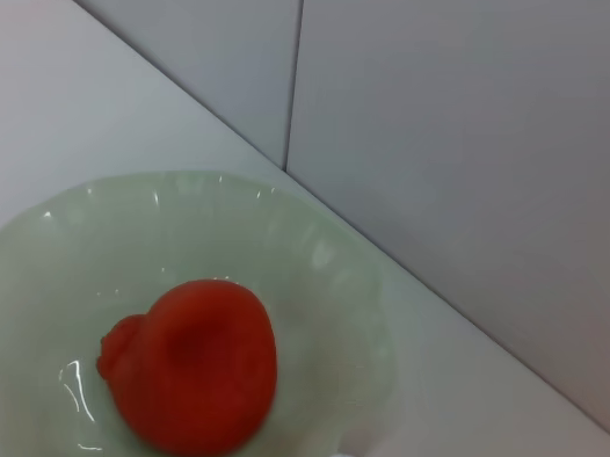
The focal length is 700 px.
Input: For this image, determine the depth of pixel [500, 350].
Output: roughly 408mm
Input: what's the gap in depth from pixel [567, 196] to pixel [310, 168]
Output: roughly 151mm
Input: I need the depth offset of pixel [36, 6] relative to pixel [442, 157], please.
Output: roughly 261mm
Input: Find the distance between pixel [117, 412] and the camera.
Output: roughly 347mm
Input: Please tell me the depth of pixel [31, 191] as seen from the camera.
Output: roughly 467mm
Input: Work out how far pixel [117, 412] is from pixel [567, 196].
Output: roughly 238mm
